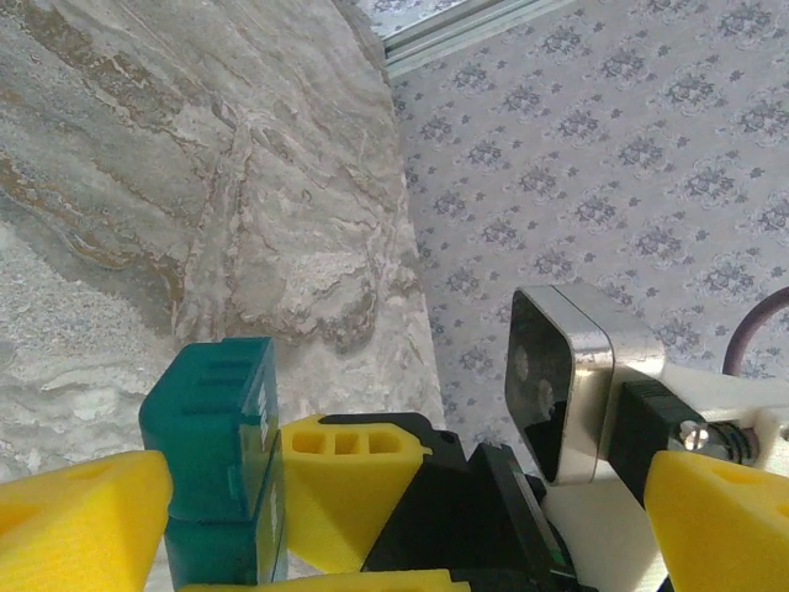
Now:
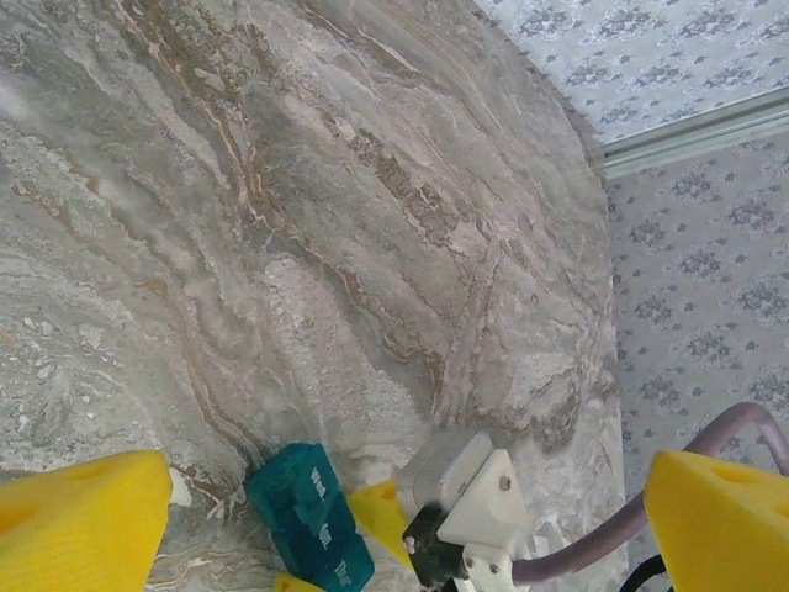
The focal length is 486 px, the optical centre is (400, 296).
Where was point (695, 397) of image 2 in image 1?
[493, 281]
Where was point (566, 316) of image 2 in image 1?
[351, 213]
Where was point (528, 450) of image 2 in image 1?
[317, 354]
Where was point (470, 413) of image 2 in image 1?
[230, 322]
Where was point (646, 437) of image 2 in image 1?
[456, 327]
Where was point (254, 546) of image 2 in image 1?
out of view
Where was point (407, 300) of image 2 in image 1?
[110, 195]
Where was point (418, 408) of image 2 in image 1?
[150, 322]
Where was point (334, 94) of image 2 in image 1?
out of view
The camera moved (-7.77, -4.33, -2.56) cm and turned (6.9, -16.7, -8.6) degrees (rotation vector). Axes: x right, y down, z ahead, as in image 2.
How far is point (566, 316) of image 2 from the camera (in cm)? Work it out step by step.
In image 1: (351, 213)
Lens distortion: small
Without the rotation = (351, 213) rotated by (-6.9, 16.7, 8.6) degrees = (502, 276)
Parallax in x = 502 - 566 = -64 px
Pixels from centre = 502 - 400 = 102 px
Depth = (focal length * move right - pixels from centre * move ahead) / parallax = (486 * (-7.77) - 102 * (-2.56)) / (-64) = (-3776.22 - (-261.12)) / (-64) = -3515.1 / (-64) = 54.9 cm
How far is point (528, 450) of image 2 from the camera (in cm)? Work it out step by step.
In image 1: (317, 354)
Lens distortion: small
Without the rotation = (317, 354) rotated by (-6.9, 16.7, 8.6) degrees = (447, 411)
Parallax in x = 447 - 528 = -81 px
Pixels from centre = 447 - 400 = 47 px
Depth = (focal length * move right - pixels from centre * move ahead) / parallax = (486 * (-7.77) - 47 * (-2.56)) / (-81) = (-3776.22 - (-120.32)) / (-81) = -3655.9 / (-81) = 45.1 cm
